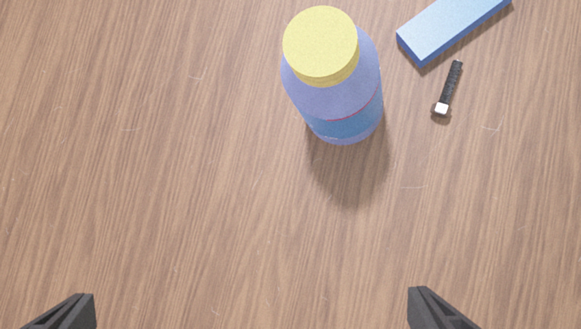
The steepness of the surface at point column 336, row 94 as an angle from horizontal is 63 deg.
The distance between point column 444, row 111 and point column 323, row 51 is 97 millimetres.
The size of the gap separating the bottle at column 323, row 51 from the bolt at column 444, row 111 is 25 millimetres.
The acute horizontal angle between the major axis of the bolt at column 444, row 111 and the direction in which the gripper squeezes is 68 deg.
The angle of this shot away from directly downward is 16 deg.
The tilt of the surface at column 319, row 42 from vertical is 90 deg.
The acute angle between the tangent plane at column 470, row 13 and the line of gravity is 90 deg.
